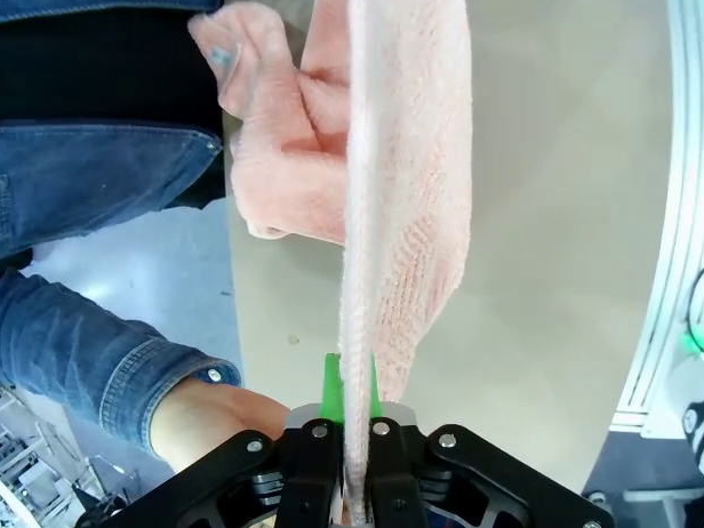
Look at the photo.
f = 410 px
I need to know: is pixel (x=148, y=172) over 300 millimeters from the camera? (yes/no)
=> yes
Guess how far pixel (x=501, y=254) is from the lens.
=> The range from the camera to pixel (x=501, y=254) is 487 millimeters.
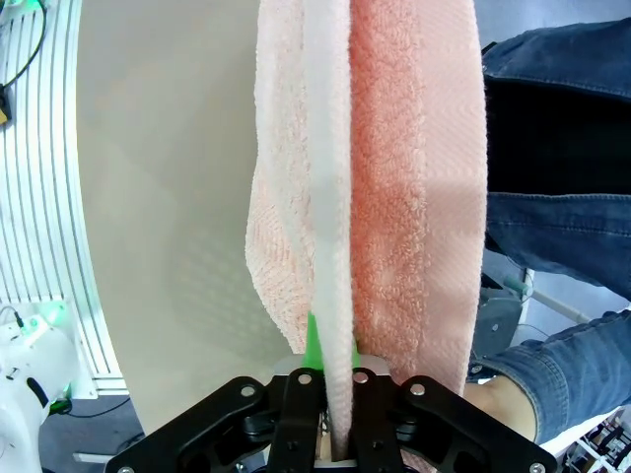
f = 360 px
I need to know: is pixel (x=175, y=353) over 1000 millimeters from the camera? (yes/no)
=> no
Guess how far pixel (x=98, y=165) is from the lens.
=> The range from the camera to pixel (x=98, y=165) is 427 millimeters.
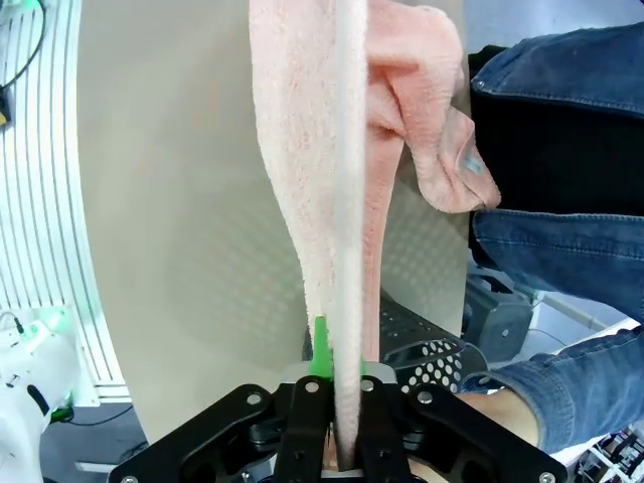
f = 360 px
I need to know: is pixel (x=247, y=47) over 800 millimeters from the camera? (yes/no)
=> no
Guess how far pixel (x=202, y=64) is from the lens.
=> The range from the camera to pixel (x=202, y=64) is 427 millimeters.
